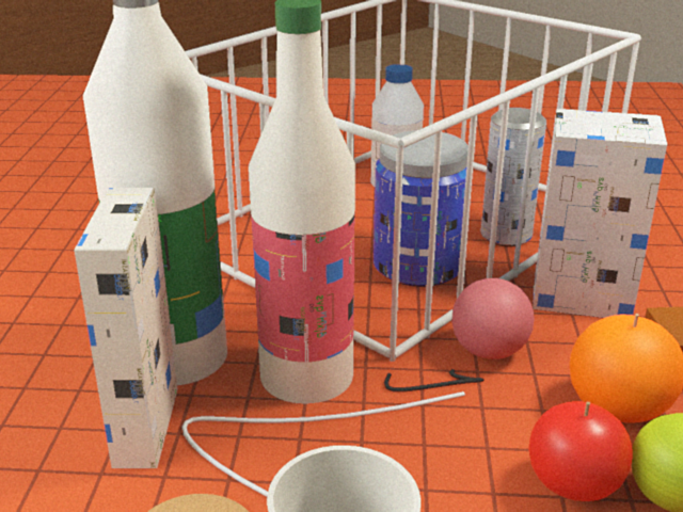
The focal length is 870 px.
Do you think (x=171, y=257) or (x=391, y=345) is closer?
(x=171, y=257)

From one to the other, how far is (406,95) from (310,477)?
583 millimetres

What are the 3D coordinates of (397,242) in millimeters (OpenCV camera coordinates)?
(43, -10, 672)

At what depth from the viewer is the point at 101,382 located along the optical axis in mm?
577

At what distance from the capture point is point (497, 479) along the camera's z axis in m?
0.609

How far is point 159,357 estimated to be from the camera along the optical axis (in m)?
0.623

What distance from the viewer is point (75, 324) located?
77.4 centimetres

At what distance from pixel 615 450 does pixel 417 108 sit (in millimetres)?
515

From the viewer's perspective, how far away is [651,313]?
2.340ft

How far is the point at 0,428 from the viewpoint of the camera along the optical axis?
25.66 inches

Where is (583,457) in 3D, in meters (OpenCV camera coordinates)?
(0.153, 0.128, 0.558)

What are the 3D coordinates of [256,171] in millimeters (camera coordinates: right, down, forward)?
(-59, -59, 602)

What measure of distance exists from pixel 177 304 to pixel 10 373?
0.550 ft

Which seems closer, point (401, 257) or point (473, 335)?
point (473, 335)

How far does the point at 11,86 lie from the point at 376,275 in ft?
2.643

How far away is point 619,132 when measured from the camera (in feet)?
2.359

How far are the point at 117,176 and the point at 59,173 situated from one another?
1.625 ft

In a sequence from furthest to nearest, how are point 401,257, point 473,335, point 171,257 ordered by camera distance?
point 401,257, point 473,335, point 171,257

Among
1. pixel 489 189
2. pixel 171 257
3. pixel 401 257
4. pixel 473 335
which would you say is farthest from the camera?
pixel 489 189

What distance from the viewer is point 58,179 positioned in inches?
41.29

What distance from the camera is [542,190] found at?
3.320 feet

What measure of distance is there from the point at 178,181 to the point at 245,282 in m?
0.228

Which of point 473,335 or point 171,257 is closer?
point 171,257
